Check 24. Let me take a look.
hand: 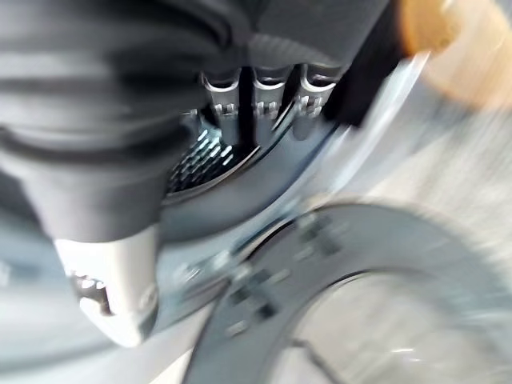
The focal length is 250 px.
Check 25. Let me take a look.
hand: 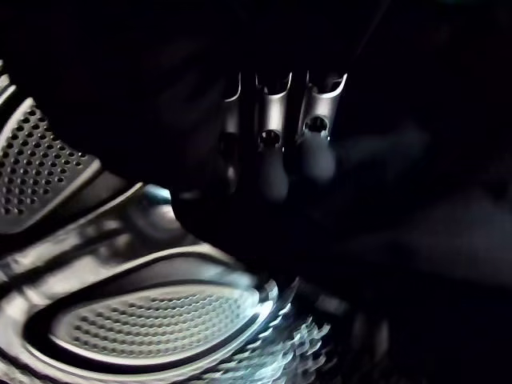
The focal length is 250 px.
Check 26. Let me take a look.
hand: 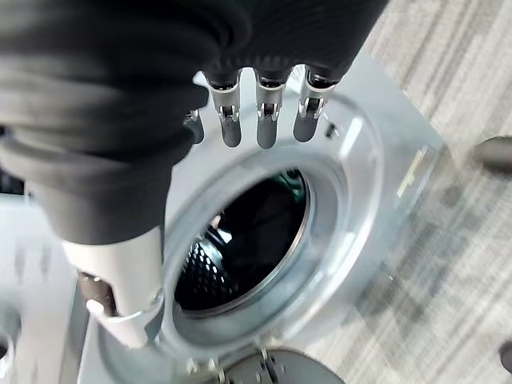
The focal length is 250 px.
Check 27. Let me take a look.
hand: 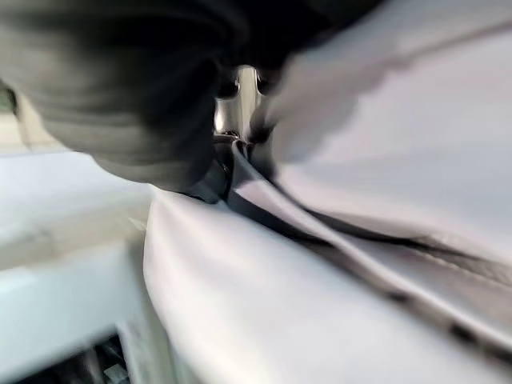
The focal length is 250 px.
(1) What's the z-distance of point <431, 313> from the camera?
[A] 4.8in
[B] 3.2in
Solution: [B] 3.2in
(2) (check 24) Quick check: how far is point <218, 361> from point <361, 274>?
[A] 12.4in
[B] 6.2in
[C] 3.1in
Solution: [B] 6.2in
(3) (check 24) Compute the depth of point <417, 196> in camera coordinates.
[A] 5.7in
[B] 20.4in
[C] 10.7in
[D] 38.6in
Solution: [B] 20.4in
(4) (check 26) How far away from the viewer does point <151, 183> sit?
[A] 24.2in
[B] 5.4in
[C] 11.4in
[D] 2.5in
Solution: [D] 2.5in
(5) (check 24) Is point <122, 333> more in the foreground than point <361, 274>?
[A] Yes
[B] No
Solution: [A] Yes
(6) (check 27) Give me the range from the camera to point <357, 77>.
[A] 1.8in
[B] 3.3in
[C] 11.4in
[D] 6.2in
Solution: [B] 3.3in
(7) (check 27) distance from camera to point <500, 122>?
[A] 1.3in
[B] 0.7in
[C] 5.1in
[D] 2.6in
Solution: [D] 2.6in
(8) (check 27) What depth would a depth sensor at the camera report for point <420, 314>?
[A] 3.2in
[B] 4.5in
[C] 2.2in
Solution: [A] 3.2in
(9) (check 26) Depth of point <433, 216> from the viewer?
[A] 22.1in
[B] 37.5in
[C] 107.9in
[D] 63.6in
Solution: [A] 22.1in
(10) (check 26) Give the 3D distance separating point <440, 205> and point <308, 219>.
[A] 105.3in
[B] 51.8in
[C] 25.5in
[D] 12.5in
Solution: [D] 12.5in
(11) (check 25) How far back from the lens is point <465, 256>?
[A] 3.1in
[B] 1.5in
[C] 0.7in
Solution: [A] 3.1in
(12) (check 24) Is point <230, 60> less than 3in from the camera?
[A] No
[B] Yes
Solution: [B] Yes
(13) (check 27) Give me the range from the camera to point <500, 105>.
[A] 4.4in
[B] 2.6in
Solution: [B] 2.6in
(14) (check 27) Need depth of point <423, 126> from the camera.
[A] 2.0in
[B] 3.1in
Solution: [B] 3.1in
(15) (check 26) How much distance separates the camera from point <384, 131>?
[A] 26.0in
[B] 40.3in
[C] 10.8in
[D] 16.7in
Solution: [D] 16.7in
